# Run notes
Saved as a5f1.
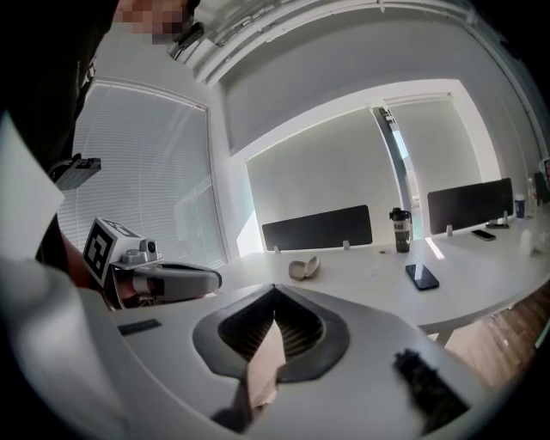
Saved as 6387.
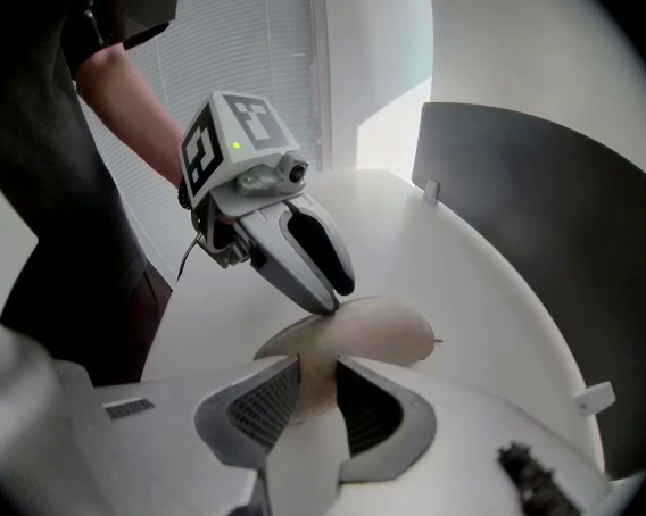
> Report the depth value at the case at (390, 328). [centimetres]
12.8 centimetres
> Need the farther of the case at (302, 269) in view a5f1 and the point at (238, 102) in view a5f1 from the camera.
The point at (238, 102) in view a5f1
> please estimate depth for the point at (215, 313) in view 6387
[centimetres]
21.3 centimetres
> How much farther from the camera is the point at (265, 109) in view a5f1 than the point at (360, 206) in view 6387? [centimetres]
63.2 centimetres
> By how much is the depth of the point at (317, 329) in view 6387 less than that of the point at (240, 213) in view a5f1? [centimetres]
115.8 centimetres
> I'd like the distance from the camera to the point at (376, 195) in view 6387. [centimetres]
46.6 centimetres
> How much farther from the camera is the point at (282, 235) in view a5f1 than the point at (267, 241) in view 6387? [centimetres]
89.7 centimetres
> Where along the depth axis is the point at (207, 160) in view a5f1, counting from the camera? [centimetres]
107.3 centimetres
